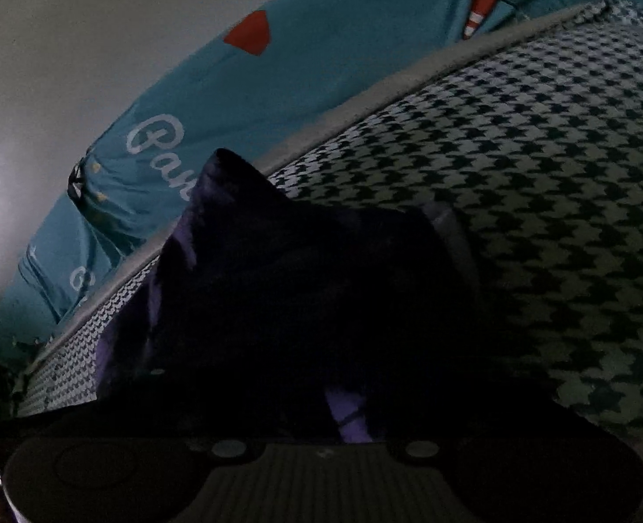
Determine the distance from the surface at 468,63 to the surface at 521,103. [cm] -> about 12 cm
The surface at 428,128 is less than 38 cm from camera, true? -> yes
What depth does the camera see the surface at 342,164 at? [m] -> about 0.28 m
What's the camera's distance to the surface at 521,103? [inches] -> about 8 in
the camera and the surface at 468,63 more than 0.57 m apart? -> no
